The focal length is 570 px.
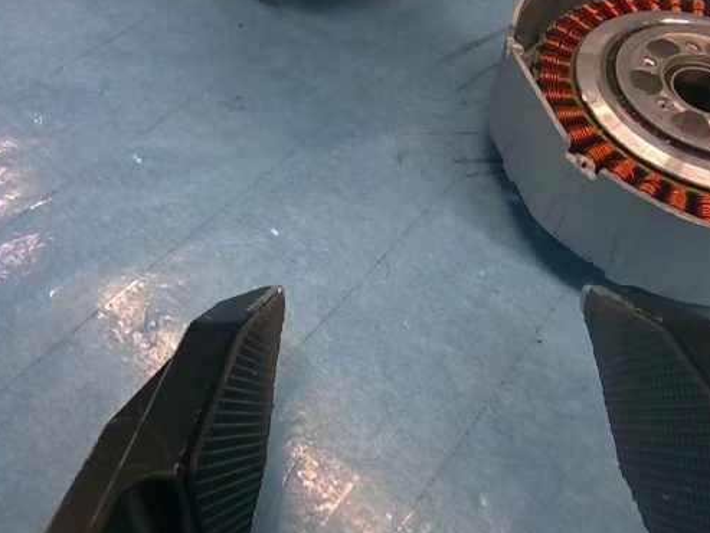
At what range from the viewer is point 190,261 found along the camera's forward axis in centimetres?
13.1

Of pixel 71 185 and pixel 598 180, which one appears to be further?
pixel 71 185

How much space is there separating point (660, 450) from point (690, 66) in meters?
0.102

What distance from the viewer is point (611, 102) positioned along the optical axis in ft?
0.410

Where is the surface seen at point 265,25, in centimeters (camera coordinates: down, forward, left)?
(-7.5, 17.1, 2.7)

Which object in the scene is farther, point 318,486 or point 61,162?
point 61,162

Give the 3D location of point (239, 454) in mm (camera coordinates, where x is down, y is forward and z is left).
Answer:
(26, 80, 16)

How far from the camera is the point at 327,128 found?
151 millimetres

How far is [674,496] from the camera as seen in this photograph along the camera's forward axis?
0.073 metres

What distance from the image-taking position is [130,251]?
5.22 inches

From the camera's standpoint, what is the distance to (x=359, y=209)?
5.45 inches

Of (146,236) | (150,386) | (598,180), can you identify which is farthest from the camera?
(146,236)

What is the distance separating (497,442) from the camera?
0.372ft

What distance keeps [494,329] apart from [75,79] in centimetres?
13.3

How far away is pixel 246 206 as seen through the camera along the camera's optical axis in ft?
0.451

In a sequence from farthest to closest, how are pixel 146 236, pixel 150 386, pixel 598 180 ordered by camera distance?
pixel 146 236, pixel 598 180, pixel 150 386

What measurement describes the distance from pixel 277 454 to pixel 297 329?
0.026m

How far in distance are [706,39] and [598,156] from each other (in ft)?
0.170

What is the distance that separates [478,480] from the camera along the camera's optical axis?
11.1 centimetres

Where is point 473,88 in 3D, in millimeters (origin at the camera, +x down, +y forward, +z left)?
(-52, 162, -35)

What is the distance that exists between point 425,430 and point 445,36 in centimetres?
12.1

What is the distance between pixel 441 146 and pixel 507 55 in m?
0.031

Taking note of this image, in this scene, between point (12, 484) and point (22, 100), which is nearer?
point (12, 484)
